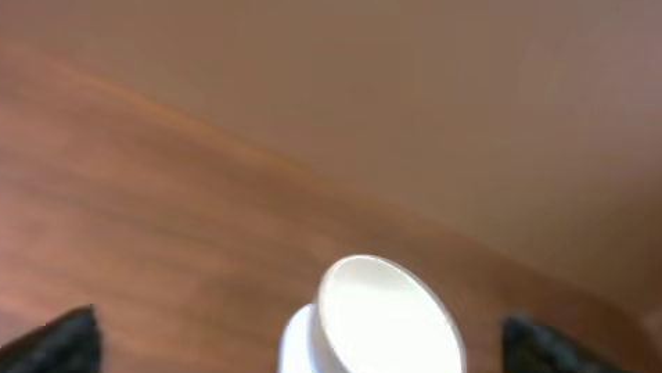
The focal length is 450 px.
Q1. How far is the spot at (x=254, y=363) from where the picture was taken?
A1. 17.9 inches

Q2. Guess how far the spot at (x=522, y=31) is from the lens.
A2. 23.8 inches

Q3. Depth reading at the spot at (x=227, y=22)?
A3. 23.1 inches

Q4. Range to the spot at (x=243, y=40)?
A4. 23.8 inches

